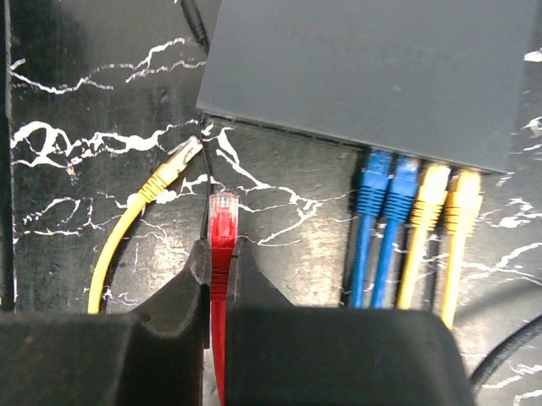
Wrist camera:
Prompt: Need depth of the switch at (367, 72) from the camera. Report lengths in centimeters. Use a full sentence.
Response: The range from the camera to the switch at (367, 72) is 19.0cm.

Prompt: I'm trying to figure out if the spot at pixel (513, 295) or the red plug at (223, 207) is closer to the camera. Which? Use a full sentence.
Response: In the comparison between the spot at pixel (513, 295) and the red plug at (223, 207), the closer to the camera is the red plug at (223, 207).

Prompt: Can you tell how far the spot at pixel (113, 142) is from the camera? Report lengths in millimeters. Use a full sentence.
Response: The spot at pixel (113, 142) lies at roughly 209mm from the camera.

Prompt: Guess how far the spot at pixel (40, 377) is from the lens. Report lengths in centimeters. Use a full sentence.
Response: The camera sees the spot at pixel (40, 377) at a depth of 2.8cm.

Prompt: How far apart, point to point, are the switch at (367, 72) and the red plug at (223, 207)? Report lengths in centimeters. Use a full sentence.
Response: The real-world distance between the switch at (367, 72) and the red plug at (223, 207) is approximately 10.5cm.

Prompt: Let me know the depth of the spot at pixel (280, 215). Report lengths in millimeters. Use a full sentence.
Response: From the lens, the spot at pixel (280, 215) is about 208mm away.

